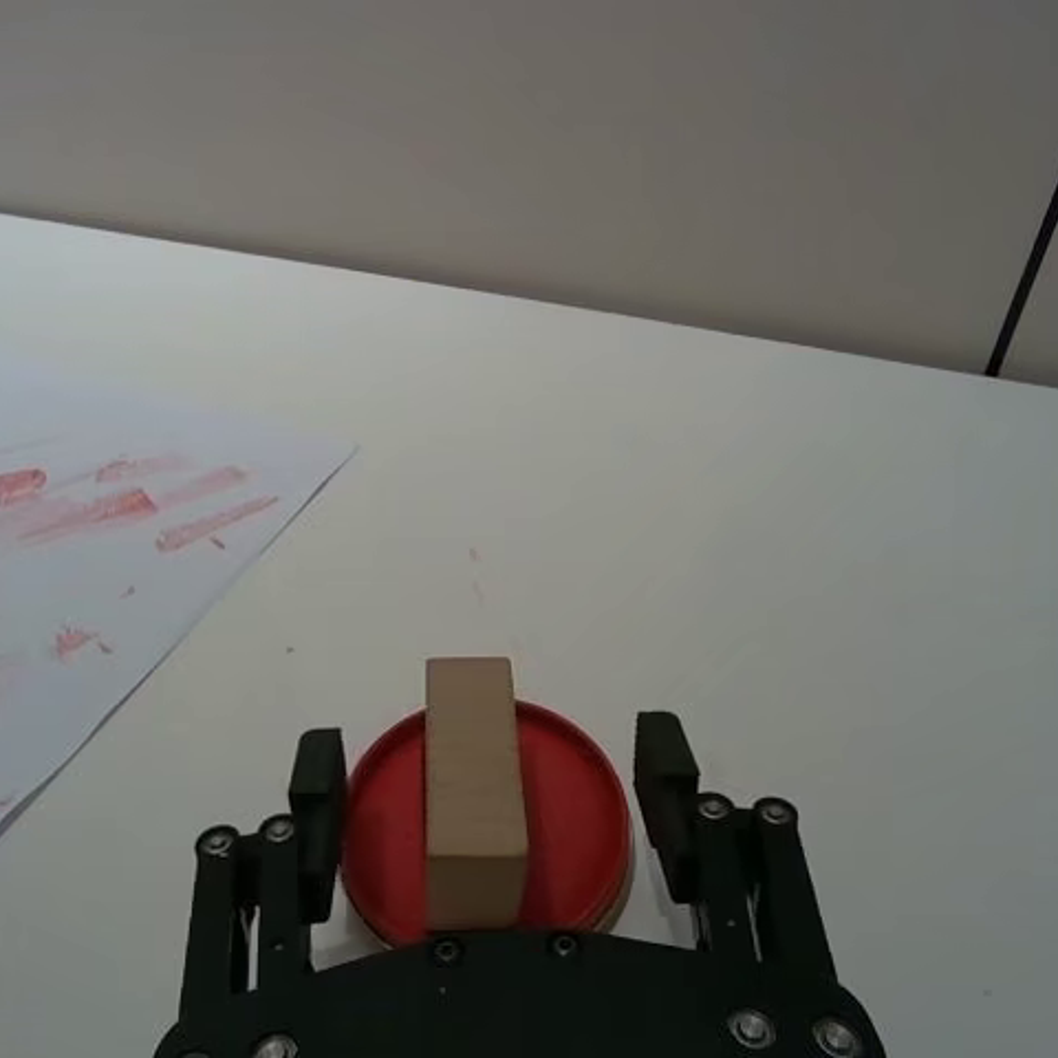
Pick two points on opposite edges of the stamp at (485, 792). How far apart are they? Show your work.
Real size ≈ 1.7 cm
Endpoints: (427, 793), (524, 792)
Size in pixels = √((524 − 427)² + (793 − 792)²) = 97 px
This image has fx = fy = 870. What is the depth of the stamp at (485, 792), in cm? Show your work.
Depth = focal length × real size / size in pixels = 870 × 1.7 / 97 = 15.2 cm
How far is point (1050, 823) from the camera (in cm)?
19.1
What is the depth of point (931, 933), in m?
0.174
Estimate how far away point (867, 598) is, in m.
0.246
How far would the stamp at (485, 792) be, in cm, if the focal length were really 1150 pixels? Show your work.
Depth = focal length × real size / size in pixels = 1150 × 1.7 / 97 = 20.2 cm
